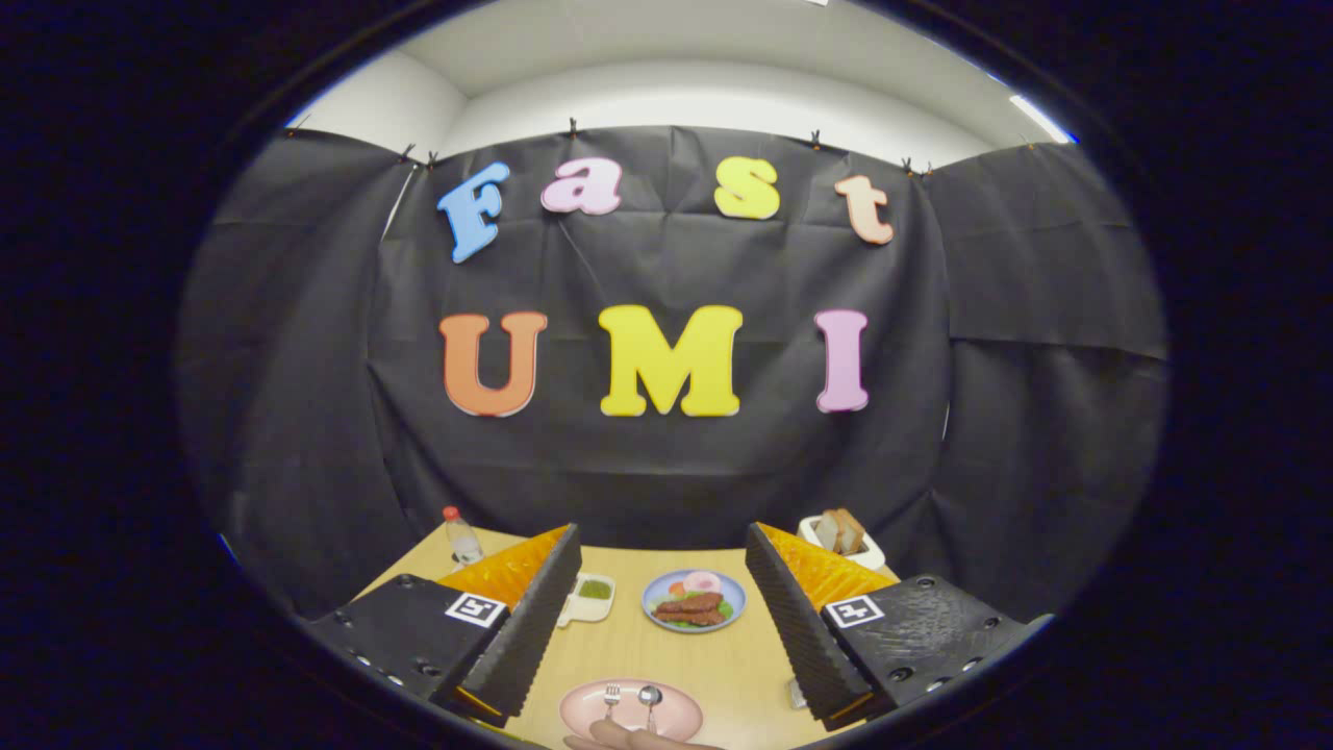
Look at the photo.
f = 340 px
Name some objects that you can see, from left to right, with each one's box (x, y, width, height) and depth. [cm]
- orange foam letter: [439, 311, 108, 106]; 78.6 cm
- clear bottle: [444, 506, 40, 61]; 48.2 cm
- yellow foam letter: [599, 305, 144, 112]; 83.0 cm
- blue plate: [642, 569, 105, 64]; 55.1 cm
- cooked meat: [655, 593, 68, 22]; 50.2 cm
- yellow foam letter: [714, 156, 66, 64]; 80.9 cm
- orange foam letter: [834, 175, 60, 70]; 80.2 cm
- brown bread: [835, 508, 30, 47]; 49.7 cm

